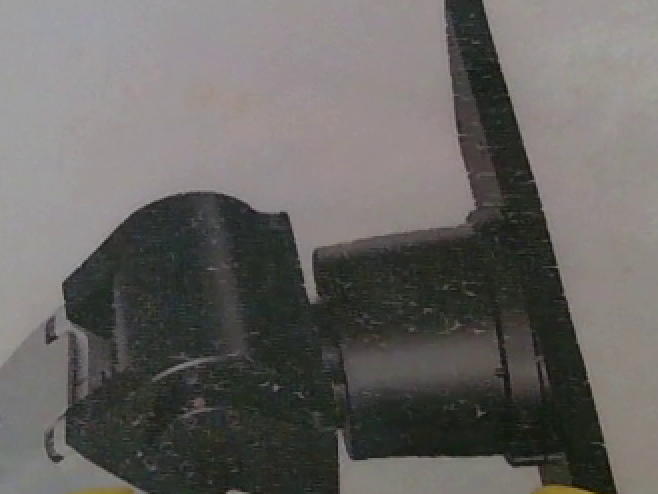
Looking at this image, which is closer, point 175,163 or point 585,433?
point 585,433

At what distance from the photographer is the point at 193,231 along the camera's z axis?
151 millimetres

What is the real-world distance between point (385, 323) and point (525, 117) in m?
0.043

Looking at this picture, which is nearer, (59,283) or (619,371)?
(619,371)

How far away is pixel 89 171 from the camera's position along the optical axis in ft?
0.523

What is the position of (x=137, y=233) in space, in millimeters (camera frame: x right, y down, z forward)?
(-38, -3, 155)

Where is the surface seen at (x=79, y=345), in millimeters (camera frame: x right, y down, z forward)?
(-51, 20, 159)

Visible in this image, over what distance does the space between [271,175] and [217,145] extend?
1.3 centimetres

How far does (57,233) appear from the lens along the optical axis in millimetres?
162

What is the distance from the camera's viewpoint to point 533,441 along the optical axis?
129 mm

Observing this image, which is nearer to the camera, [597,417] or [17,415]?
[597,417]

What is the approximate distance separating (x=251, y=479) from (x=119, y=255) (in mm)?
51

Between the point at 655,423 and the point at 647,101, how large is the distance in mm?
53

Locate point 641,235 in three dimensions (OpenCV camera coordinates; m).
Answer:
(0.052, -0.002, 0.129)

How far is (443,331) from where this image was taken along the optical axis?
0.135 metres

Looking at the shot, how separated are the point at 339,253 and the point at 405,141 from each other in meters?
0.023

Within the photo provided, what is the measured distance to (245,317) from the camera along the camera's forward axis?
0.479ft

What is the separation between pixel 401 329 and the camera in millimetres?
138

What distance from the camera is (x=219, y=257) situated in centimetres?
14.8

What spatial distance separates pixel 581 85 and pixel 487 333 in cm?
4.5

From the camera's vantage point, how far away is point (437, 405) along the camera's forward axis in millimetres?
135
